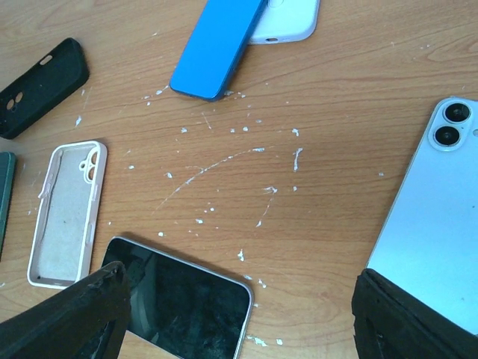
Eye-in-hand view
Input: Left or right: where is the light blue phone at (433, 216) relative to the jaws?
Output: Right for the light blue phone at (433, 216).
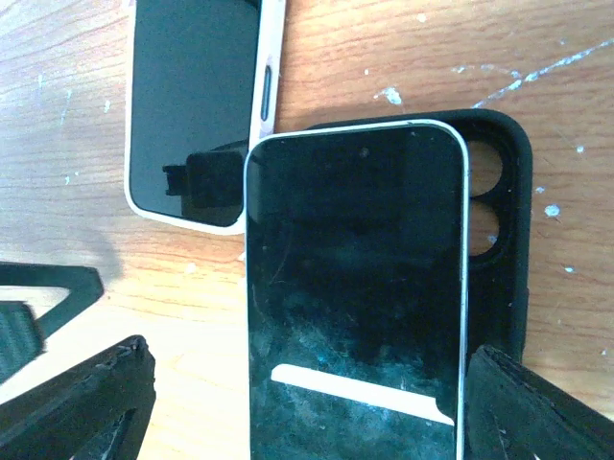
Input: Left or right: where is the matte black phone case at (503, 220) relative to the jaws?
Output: Right for the matte black phone case at (503, 220).
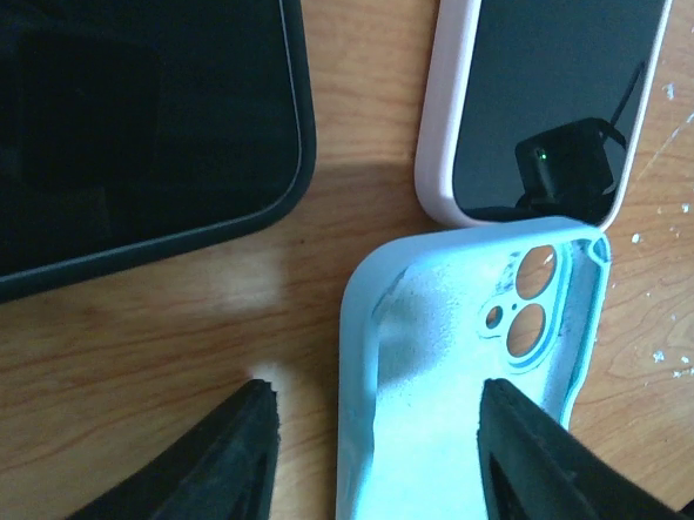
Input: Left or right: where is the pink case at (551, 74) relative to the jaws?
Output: Right for the pink case at (551, 74).
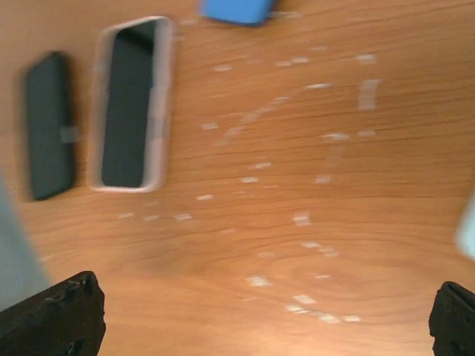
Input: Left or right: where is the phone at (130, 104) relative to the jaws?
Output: Left for the phone at (130, 104).
